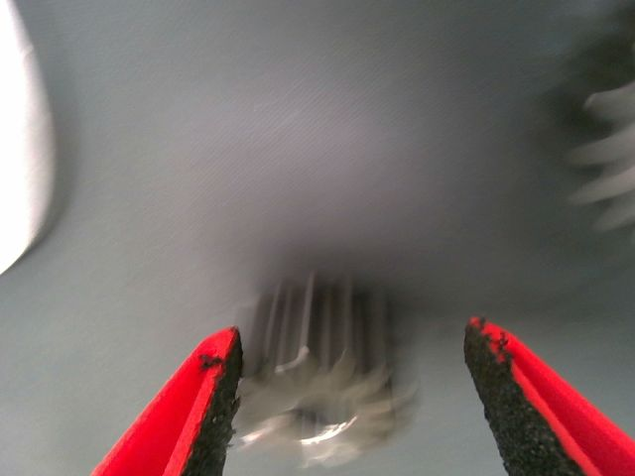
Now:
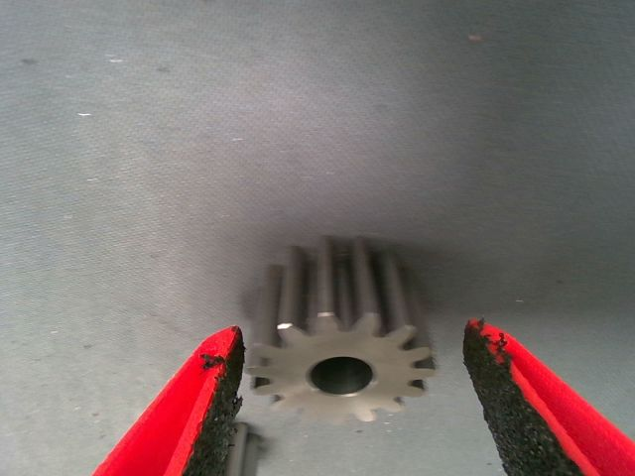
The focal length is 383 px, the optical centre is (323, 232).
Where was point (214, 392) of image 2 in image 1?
on the gripper
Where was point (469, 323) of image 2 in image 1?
on the gripper
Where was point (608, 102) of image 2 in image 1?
out of view
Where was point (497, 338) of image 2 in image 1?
on the gripper
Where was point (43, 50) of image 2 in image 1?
out of view
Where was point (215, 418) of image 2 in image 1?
on the gripper
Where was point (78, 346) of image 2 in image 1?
[250, 133]
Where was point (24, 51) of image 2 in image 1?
out of view
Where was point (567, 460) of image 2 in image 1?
on the gripper
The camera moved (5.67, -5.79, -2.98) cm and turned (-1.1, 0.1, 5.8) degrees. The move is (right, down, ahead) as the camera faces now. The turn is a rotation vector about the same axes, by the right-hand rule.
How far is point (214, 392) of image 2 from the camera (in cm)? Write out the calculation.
Same point in image 1: it moves with the camera, so can't triangulate
Depth ≈ 7.0 cm
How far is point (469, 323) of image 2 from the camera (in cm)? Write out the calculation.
Same point in image 1: it moves with the camera, so can't triangulate
Depth ≈ 8.4 cm
